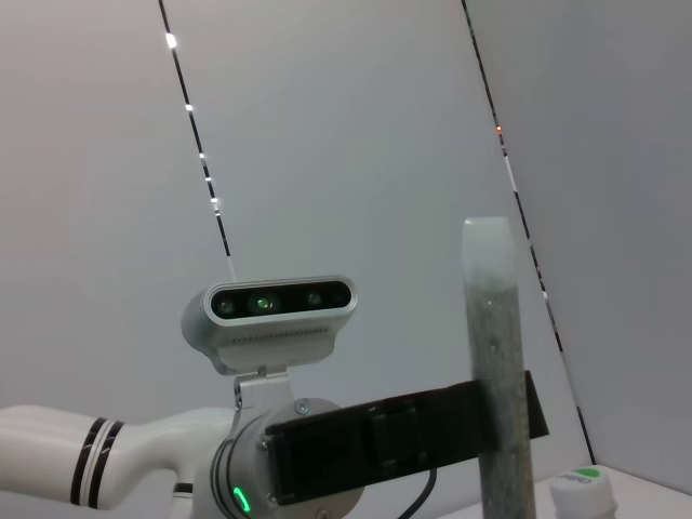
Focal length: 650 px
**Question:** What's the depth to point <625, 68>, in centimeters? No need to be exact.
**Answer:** 66 cm from the camera.

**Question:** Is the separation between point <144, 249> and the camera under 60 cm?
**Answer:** no

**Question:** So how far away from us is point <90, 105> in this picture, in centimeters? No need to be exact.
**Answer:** Depth: 81 cm.

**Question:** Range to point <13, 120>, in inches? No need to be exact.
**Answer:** I'd estimate 31 in.

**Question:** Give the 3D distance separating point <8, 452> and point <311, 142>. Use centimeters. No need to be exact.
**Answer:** ~53 cm

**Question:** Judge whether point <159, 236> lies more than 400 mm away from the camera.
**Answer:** yes

